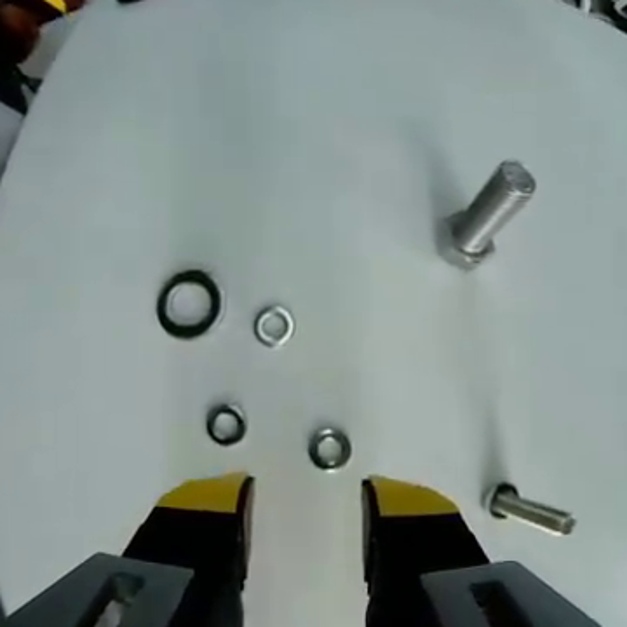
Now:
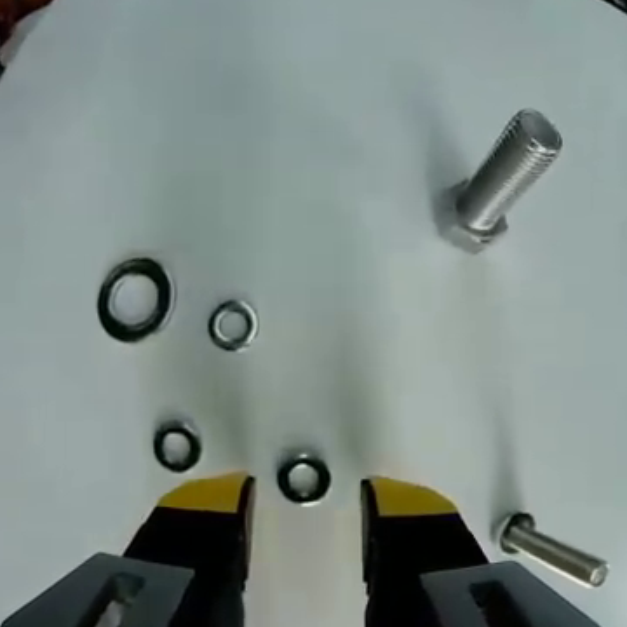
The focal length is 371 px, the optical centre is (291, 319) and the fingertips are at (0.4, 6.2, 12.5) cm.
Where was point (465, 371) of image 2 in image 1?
[458, 370]
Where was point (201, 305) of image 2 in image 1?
[247, 309]
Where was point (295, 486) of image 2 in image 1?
[323, 455]
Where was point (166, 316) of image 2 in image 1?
[217, 317]
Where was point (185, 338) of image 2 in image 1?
[234, 336]
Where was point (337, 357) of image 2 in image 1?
[355, 357]
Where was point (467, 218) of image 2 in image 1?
[461, 242]
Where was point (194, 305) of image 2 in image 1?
[241, 309]
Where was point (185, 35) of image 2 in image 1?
[215, 64]
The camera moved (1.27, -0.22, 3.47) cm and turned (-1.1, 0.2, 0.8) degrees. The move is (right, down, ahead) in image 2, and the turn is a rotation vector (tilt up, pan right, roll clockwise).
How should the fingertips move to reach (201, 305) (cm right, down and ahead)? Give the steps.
Match in image 1: (247, 309)
Lens distortion: small
With the camera's turn undone = (247, 309) rotated by (1.1, -0.2, -0.8) degrees = (245, 302)
Parallax in x = 245 - 201 = 44 px
Pixels from centre = 245 - 291 = -46 px
Depth = (focal length * move right - pixels from centre * move ahead) / parallax = (371 * 1.27 - (-46) * 3.47) / 44 = (471.17 - (-159.62)) / 44 = 630.79 / 44 = 14.3 cm
Right of the camera = (x - centre x) * depth / focal length = (201 - 291) * 14.3 / 371 = -3.5 cm
Down from the camera = (y - centre y) * depth / focal length = (305 - 319) * 14.3 / 371 = -0.5 cm
Offset = (right, down, depth) - fingertips = (-3.5, -0.5, 14.3) - (0.4, 6.2, 12.5) = (-3.9, -6.7, 1.8) cm
Is that point where the fingertips would close? no
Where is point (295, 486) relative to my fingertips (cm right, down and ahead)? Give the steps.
Match in image 1: (323, 455)
Lens distortion: too large to triangulate
Estimated depth ~ 12.3 cm
Right of the camera ~ 0.1 cm
Down from the camera ~ 5.9 cm
Offset = (right, down, depth) - fingertips = (0.1, 5.9, 12.3) - (0.4, 6.2, 12.5) = (-0.3, -0.3, -0.2) cm
Is that point where the fingertips would close? yes
